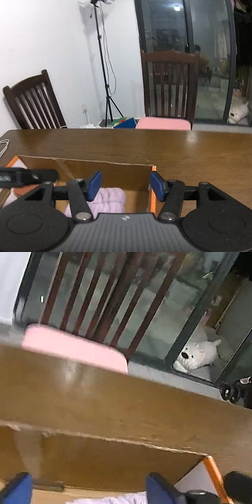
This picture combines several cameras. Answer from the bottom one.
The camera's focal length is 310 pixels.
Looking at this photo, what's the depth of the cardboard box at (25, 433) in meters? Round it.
0.2 meters
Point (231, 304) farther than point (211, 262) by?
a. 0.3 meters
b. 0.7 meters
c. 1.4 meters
b
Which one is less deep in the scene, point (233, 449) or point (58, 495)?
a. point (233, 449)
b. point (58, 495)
b
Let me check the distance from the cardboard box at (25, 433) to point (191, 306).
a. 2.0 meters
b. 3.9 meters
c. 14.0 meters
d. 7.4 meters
a
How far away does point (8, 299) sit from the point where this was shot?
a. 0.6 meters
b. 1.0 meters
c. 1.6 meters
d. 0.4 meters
c
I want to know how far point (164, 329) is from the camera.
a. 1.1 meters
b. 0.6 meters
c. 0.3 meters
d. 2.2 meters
d
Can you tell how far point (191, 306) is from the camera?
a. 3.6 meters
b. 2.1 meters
b
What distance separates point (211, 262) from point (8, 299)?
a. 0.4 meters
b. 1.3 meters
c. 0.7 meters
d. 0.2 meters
b
